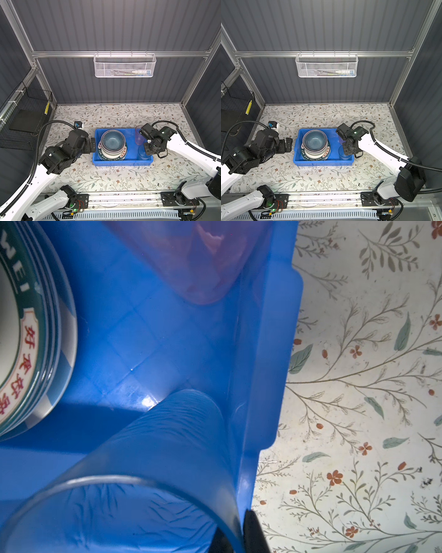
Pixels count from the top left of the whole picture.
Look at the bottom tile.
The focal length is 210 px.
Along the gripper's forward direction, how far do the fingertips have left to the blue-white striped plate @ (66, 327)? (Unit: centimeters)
10.5 cm.

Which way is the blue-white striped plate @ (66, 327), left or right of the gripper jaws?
Left.

